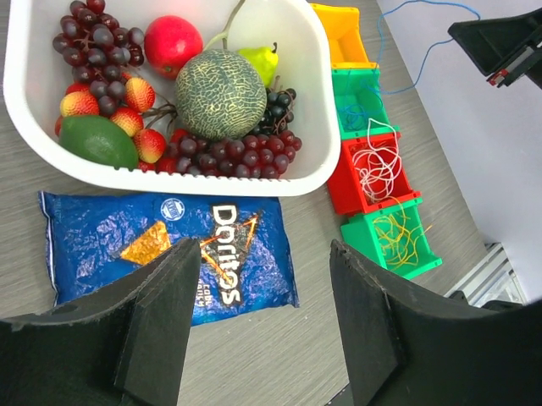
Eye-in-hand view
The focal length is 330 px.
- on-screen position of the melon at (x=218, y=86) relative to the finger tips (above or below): above
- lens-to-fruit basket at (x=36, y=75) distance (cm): 31.2
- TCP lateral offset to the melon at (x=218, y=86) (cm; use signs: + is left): 5.6
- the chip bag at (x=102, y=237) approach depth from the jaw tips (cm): 13.0
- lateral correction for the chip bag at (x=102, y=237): left
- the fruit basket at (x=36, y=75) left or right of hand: left
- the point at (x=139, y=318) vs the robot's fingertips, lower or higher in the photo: lower
